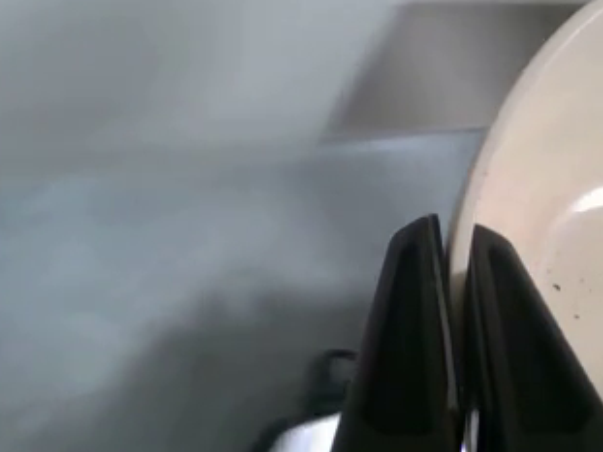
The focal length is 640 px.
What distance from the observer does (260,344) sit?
0.760 m

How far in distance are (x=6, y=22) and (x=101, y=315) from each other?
43.5cm

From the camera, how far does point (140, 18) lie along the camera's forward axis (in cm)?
37.0

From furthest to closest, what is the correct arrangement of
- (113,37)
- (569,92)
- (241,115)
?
(241,115) > (113,37) > (569,92)

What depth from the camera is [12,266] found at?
725 mm

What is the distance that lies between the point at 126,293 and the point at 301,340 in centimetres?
20.5

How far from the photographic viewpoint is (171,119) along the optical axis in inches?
20.74

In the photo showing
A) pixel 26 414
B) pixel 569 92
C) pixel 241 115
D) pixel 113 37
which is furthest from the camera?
pixel 26 414

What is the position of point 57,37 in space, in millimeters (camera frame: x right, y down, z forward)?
(-131, -102, 380)

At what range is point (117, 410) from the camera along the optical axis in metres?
0.722

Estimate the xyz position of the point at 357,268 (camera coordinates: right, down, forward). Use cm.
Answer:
(7.4, 5.5, 79.7)

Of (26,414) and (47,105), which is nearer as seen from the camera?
(47,105)

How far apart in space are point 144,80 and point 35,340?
1.287ft

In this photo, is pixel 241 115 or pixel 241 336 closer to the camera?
pixel 241 115

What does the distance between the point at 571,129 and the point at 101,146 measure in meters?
0.479

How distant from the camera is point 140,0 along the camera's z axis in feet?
1.157

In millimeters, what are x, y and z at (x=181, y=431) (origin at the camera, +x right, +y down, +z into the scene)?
(-133, 234, 730)

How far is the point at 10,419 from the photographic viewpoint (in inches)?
27.68

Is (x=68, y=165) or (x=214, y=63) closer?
(x=214, y=63)

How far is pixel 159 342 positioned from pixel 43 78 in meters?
0.387

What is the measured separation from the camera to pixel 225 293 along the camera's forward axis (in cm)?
76.2

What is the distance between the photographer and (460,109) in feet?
2.349

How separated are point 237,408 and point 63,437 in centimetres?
18.4
